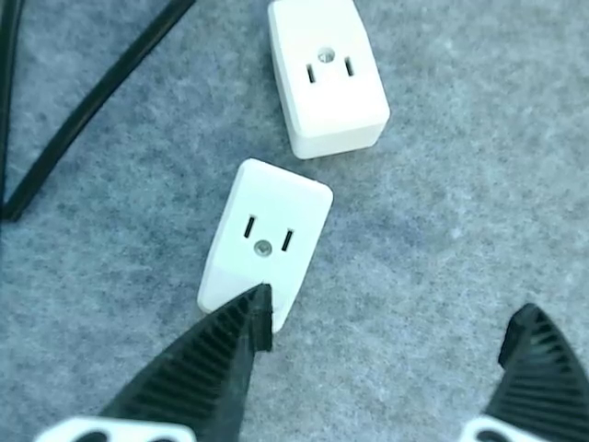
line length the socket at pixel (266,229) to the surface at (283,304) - 2.4cm
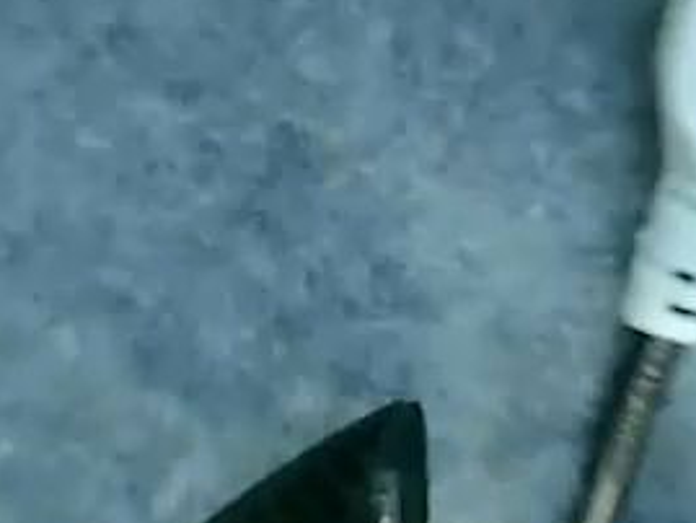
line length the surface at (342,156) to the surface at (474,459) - 4.1cm
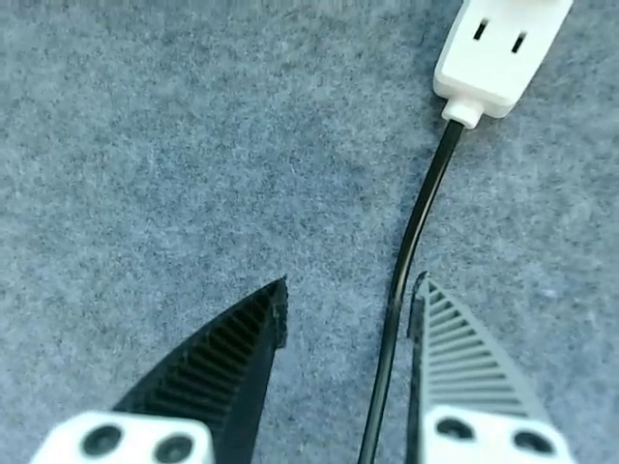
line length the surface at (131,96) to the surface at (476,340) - 18.9cm
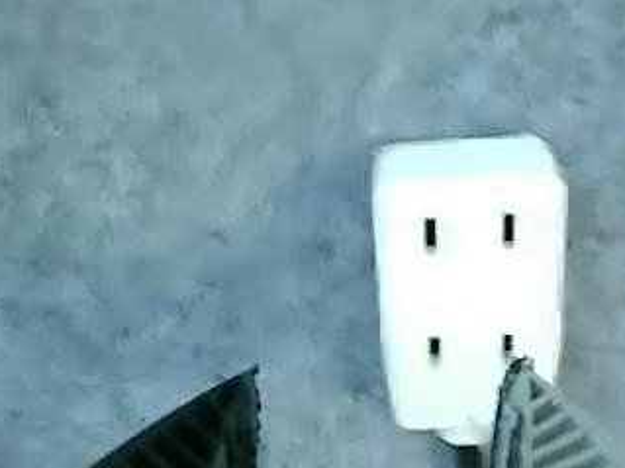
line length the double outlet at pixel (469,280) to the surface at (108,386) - 8.3cm
